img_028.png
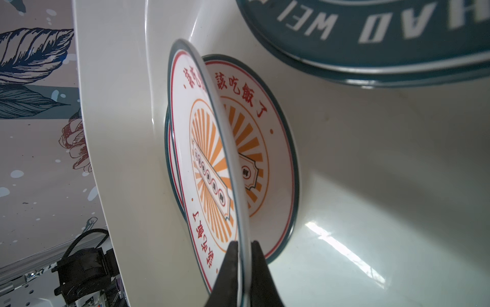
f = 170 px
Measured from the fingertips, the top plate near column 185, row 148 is 12.3 centimetres away.
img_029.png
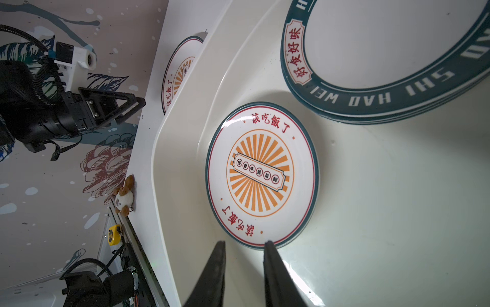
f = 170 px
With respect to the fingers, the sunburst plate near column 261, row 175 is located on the right.
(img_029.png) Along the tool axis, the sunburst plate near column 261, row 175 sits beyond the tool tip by 13.7 centimetres.
